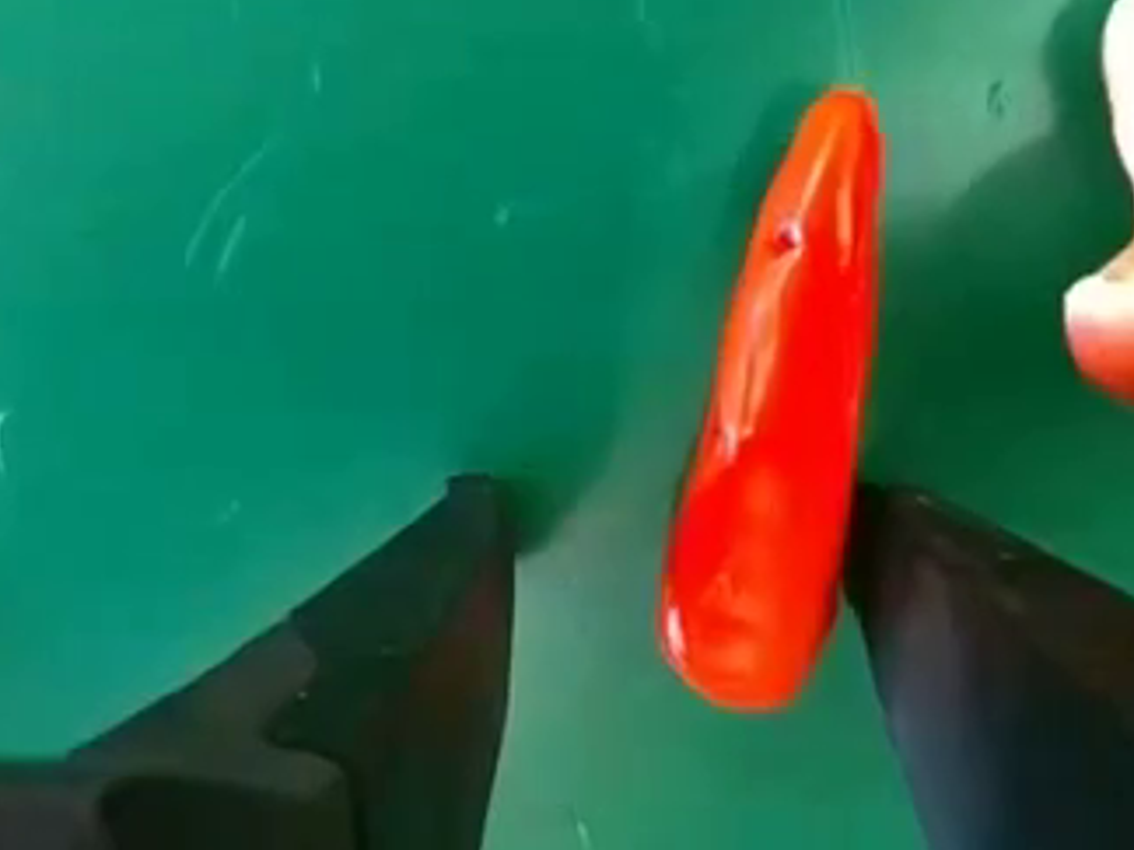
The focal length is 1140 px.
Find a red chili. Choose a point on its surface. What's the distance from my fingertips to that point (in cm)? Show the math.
Where the fingertips would meet: at (693, 523), depth: about 11.0 cm
Red chili: at (754, 571), depth: about 9.9 cm
Forward = object depth - fingertip depth = 9.9 - 11.0 = -1.1 cm
Right of the fingertips: about 0.4 cm
Down from the fingertips: about 0.2 cm
Straight-line distance = sqrt(forward^2 + right^2 + down^2) = sqrt((-1.1)^2 + 0.4^2 + 0.2^2) = 1.2 cm
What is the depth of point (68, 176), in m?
0.103
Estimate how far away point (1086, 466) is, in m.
0.104
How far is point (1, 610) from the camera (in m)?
0.115
